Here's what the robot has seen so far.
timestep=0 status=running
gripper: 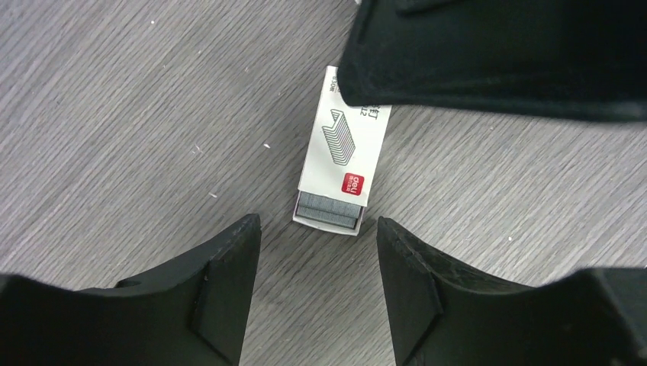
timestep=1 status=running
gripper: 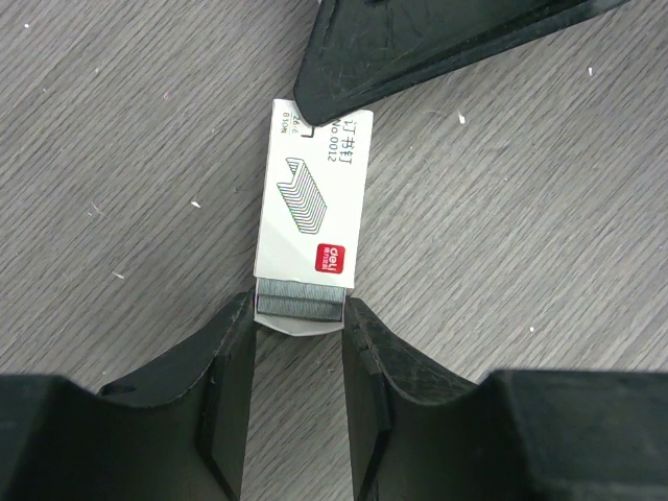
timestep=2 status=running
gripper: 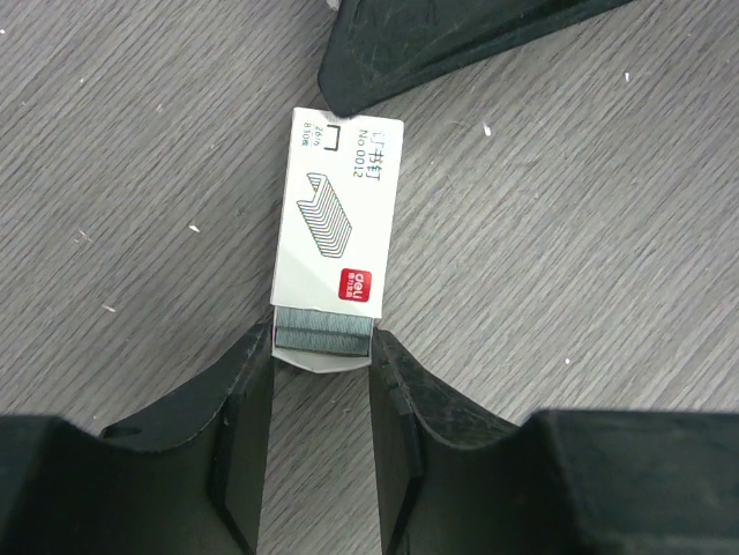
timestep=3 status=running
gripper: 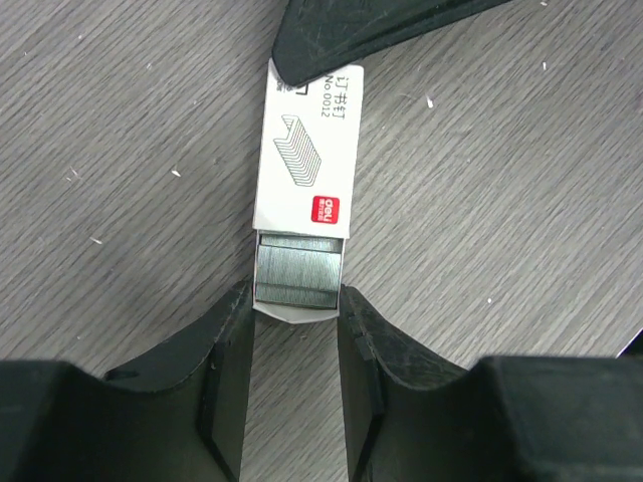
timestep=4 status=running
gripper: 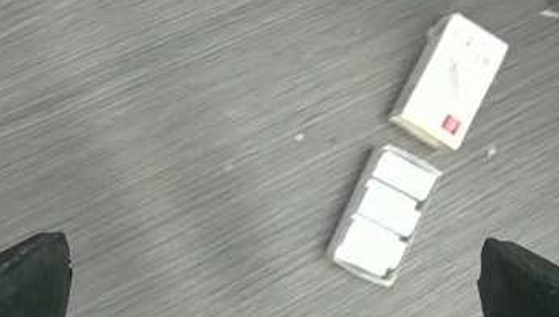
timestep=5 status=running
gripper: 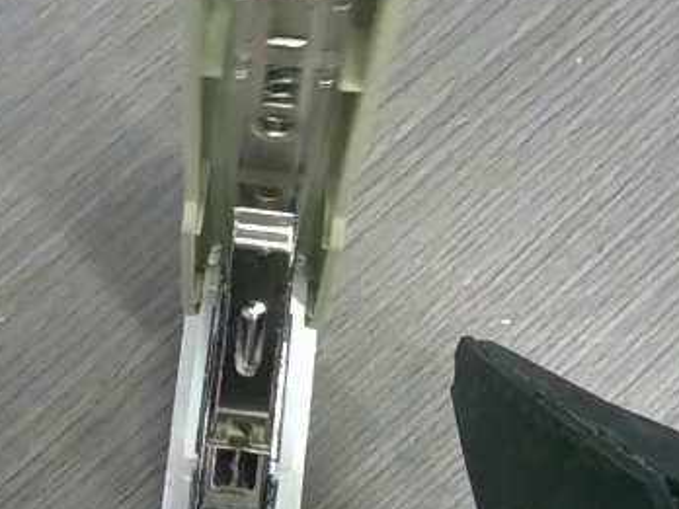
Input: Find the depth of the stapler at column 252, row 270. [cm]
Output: 15.5 cm.
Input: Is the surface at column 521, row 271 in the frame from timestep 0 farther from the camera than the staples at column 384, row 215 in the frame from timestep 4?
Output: No.
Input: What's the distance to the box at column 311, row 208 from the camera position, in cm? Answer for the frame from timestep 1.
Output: 13.6 cm.
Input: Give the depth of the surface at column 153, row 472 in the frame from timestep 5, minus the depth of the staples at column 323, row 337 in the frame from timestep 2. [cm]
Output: 5.2 cm.
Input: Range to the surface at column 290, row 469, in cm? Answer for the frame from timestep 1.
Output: 15.4 cm.
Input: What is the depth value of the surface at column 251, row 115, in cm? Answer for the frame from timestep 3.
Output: 15.0 cm.
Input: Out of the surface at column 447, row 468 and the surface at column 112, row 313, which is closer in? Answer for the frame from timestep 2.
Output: The surface at column 447, row 468.
